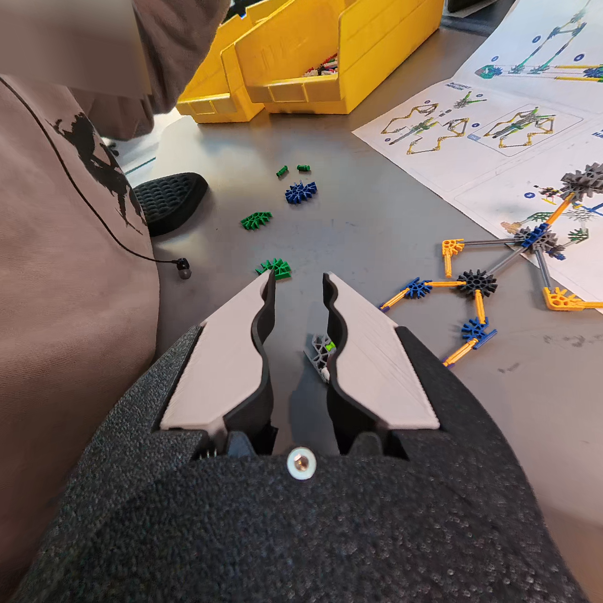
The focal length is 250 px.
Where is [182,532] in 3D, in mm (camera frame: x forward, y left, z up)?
(43, 20, -39)

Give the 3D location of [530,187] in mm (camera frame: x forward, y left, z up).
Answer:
(204, -184, 92)

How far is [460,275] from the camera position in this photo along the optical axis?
0.18 m

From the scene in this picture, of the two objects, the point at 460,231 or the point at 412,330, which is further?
the point at 460,231

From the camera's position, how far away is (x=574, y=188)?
0.16m

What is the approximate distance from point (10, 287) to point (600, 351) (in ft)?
1.13

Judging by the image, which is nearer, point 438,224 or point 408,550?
point 408,550

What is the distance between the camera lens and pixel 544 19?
0.27 meters

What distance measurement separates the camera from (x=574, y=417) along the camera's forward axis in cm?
12.4

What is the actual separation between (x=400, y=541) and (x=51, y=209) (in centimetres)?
27.8

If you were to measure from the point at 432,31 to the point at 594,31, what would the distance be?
27.2 cm

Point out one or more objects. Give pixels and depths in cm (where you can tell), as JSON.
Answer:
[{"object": "loose green connector", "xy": [275, 269]}, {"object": "grey connector", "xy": [321, 350], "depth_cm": 18.2}, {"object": "model", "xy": [476, 284], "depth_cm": 17.3}, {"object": "blue connector", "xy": [300, 192], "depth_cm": 29.3}]

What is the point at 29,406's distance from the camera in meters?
0.16

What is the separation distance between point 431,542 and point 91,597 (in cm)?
5.2

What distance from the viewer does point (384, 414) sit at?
6.5 centimetres

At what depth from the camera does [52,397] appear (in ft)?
0.56

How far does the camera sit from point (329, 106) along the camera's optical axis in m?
0.37

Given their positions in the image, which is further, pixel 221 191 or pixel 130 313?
pixel 221 191
